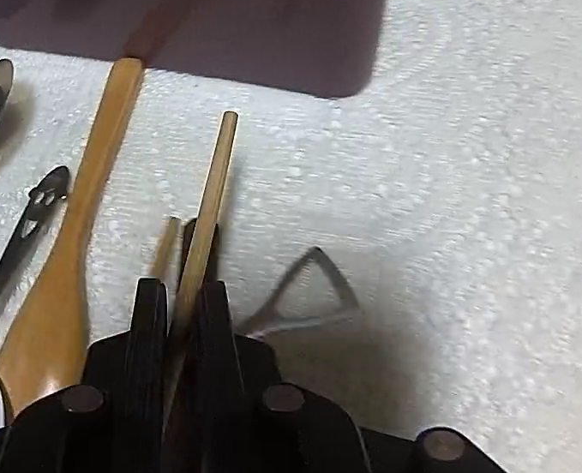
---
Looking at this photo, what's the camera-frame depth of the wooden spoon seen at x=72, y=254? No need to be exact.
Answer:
Its depth is about 16 centimeters.
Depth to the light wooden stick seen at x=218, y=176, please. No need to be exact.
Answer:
Roughly 16 centimeters from the viewpoint.
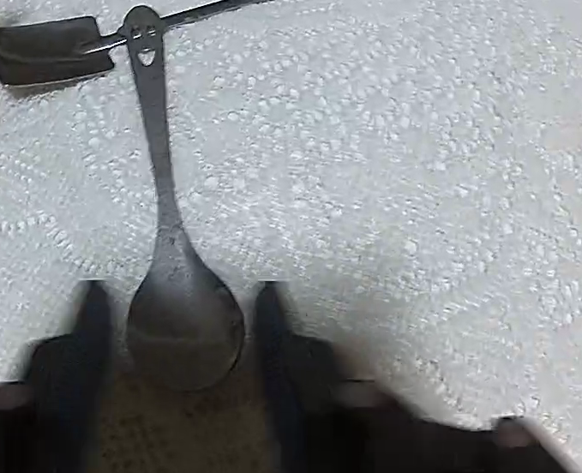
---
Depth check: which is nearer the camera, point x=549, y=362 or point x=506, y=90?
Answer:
Point x=549, y=362 is nearer the lens.
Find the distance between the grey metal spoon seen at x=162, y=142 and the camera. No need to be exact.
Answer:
Somewhere near 15 centimeters.
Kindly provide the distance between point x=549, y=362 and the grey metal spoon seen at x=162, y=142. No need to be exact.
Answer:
The distance is about 13 centimeters.
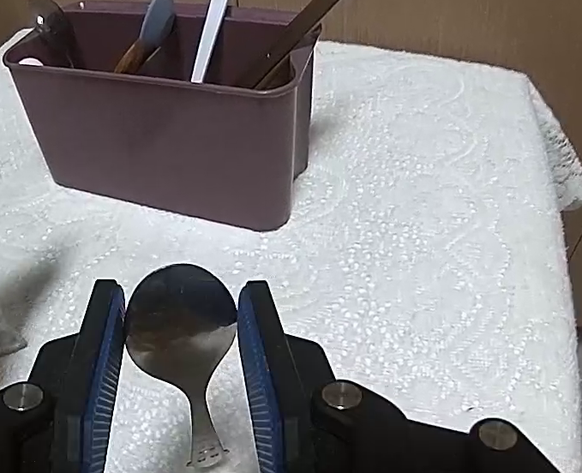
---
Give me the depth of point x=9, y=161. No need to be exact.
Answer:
Maybe 37 centimeters.
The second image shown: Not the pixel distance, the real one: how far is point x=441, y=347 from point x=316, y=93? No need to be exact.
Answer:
9 centimeters
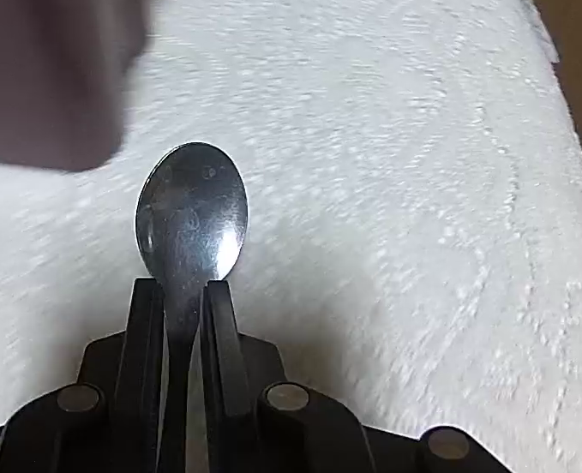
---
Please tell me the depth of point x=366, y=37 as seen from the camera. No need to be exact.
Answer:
Roughly 21 centimeters.
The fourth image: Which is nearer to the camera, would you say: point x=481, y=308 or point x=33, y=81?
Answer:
Closer: point x=33, y=81
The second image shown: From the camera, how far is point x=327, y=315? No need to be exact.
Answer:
Close to 14 centimeters.
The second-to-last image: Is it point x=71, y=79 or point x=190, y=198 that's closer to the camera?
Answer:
Pretty sure it's point x=71, y=79.
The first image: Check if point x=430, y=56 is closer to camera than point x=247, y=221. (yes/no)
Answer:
No
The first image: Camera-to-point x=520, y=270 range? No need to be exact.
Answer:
Point x=520, y=270 sits about 16 centimeters away.
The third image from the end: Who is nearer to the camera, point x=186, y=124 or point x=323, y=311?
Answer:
Going with point x=323, y=311.
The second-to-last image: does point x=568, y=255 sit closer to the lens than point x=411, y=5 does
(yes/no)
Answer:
No
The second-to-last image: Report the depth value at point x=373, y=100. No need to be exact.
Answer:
Its depth is about 42 centimeters.
